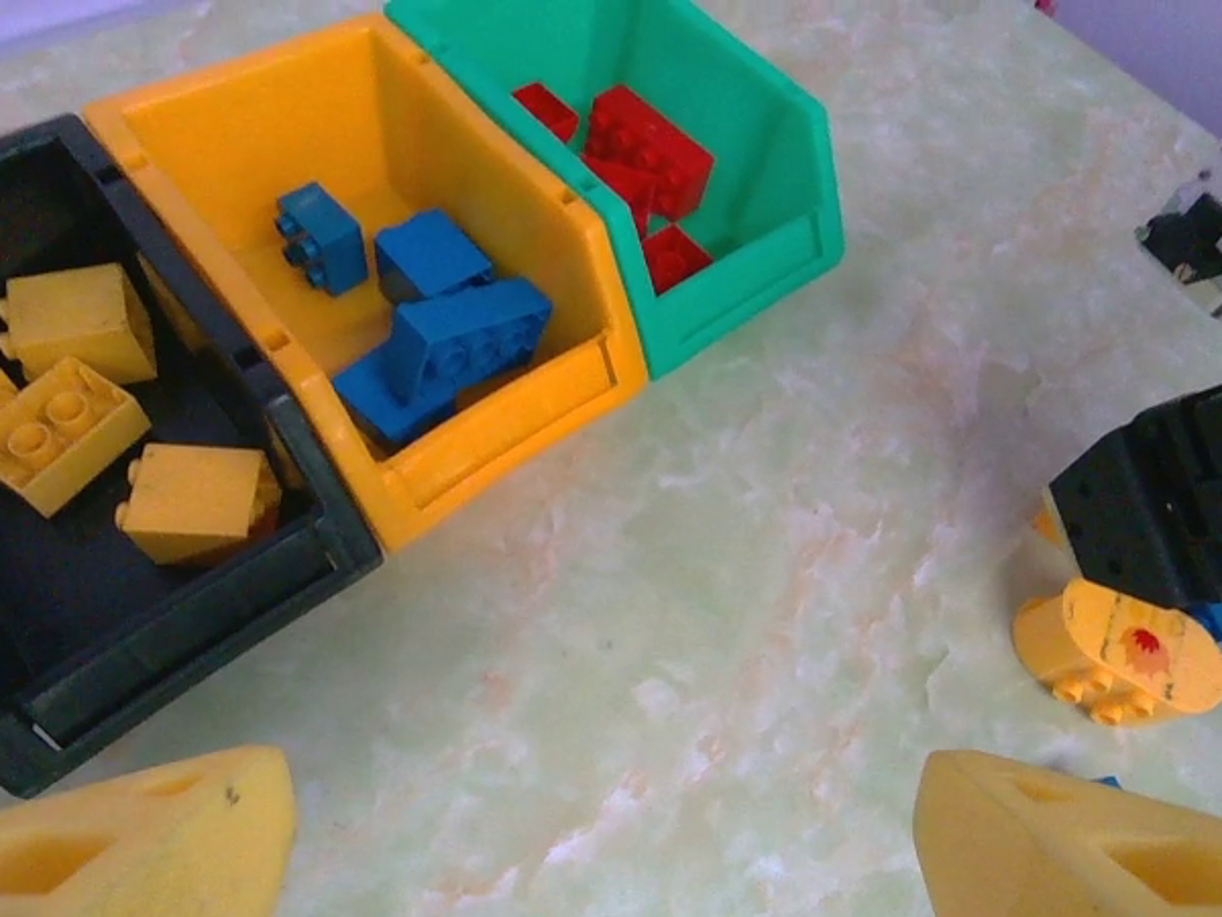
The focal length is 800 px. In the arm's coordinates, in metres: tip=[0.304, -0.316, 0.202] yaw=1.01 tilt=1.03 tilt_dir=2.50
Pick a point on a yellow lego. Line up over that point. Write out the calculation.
Yellow lego: at (72, 422)
Spot straight below the gripper: (521, 865)
Error right in the image ≈ -0.165 m
Error up in the image ≈ 0.130 m
Image right, in the arm's axes = (cos(yaw), sin(yaw)) = (cos(1.01), sin(1.01)) = (0.532, 0.847)
Image up, in the arm's axes = (-sin(yaw), cos(yaw)) = (-0.847, 0.532)
Move = error right * image right + error up * image up = -0.165 * (0.532, 0.847) + 0.130 * (-0.847, 0.532) = (-0.198, -0.071) m
New position = tip + move = (0.304, -0.316) + (-0.198, -0.071) = (0.106, -0.387) m
Distance to move = sqrt((-0.198)^2 + (-0.071)^2) = 0.210 m
Lined up before moving (within 0.02 m)? 0.210 >= 0.02, so no
